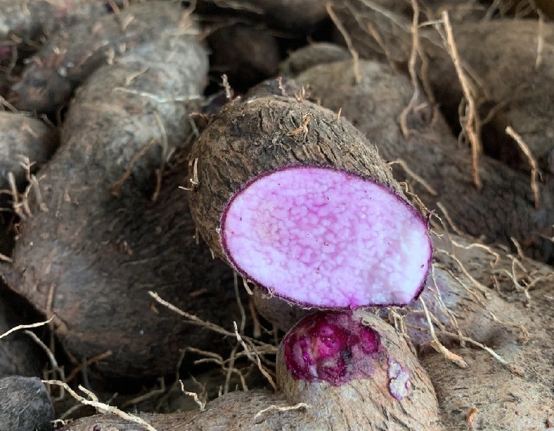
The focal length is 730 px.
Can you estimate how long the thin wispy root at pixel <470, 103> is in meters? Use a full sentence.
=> Measured end to end, the thin wispy root at pixel <470, 103> is approximately 0.085 metres.
